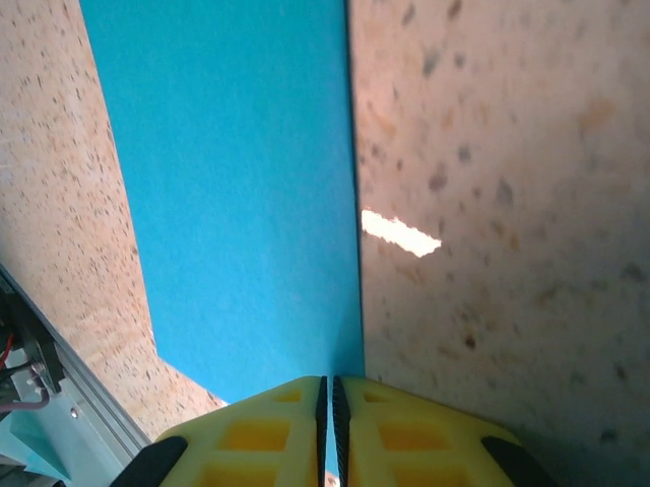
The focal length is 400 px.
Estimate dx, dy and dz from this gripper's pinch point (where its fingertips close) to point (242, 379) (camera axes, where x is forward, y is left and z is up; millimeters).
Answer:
(31, 28, -7)

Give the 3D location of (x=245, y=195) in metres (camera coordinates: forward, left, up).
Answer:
(0.092, 0.019, 0.012)

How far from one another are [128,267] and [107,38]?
0.274 ft

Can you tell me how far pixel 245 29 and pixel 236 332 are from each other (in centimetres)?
7.9

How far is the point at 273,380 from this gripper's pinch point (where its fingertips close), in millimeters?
25

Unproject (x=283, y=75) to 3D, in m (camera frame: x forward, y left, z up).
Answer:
(0.073, 0.008, 0.032)

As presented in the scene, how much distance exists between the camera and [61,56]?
0.13 metres

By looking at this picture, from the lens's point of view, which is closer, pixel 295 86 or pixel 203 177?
pixel 295 86

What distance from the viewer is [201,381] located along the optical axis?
0.479ft

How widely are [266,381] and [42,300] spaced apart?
0.27 m

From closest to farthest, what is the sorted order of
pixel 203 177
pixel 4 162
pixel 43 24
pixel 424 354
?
pixel 424 354 < pixel 203 177 < pixel 43 24 < pixel 4 162

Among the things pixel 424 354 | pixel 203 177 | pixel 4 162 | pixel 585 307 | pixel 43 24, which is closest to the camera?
pixel 585 307

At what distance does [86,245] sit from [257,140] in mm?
140

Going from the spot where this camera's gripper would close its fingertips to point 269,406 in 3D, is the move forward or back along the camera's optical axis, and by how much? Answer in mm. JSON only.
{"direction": "back", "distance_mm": 20}

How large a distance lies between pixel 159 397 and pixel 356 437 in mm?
156

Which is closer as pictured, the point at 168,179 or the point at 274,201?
the point at 274,201

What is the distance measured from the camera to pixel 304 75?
0.229 ft

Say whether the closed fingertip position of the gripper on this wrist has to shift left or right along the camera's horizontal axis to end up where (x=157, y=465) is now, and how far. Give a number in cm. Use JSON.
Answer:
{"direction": "left", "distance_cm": 2.5}

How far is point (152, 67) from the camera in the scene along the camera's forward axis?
9.9cm

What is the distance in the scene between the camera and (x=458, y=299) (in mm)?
65

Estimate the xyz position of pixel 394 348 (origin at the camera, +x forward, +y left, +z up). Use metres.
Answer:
(0.078, -0.013, -0.020)

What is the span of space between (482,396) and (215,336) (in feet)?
0.28

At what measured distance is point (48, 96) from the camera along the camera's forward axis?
0.499 feet

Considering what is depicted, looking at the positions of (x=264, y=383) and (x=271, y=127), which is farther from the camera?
(x=264, y=383)

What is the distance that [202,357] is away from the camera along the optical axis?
5.43 inches

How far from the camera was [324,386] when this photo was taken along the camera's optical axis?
0.280ft

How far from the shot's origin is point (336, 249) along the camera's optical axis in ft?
0.26
